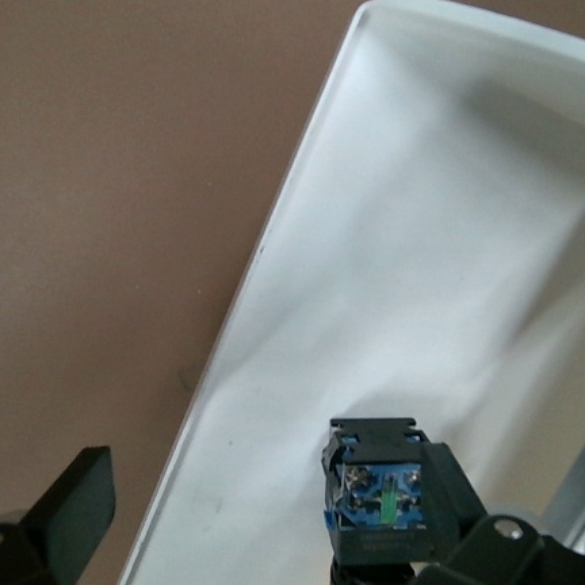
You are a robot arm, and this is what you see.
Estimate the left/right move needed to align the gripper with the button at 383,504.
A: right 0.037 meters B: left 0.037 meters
A
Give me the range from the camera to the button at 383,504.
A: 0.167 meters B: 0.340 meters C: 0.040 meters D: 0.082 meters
A
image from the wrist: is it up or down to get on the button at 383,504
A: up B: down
B
